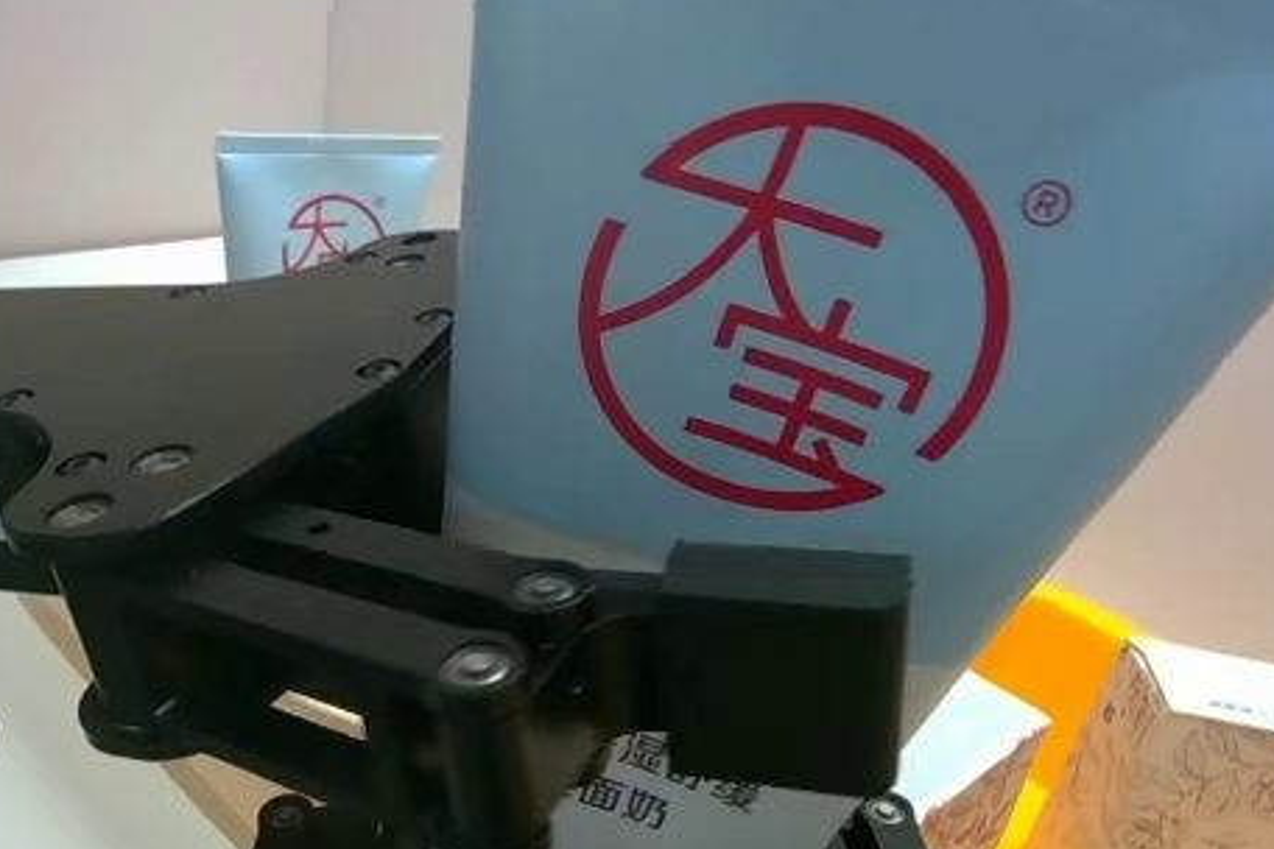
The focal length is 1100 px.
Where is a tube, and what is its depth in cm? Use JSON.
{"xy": [303, 196], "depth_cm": 35.5}
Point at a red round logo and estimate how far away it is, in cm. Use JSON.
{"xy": [819, 384], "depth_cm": 9.6}
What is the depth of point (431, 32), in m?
0.70
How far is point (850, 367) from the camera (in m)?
0.10
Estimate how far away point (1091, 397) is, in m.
0.09
